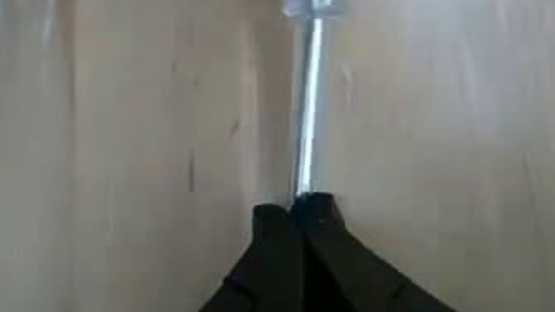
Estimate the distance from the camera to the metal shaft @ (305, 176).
Approx. 90 millimeters.

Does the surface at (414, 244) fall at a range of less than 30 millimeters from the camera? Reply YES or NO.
NO.

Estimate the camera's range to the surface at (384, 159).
Approx. 86 millimeters.

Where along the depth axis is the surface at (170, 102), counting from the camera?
Approx. 97 millimeters.

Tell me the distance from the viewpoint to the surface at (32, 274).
Approx. 107 millimeters.

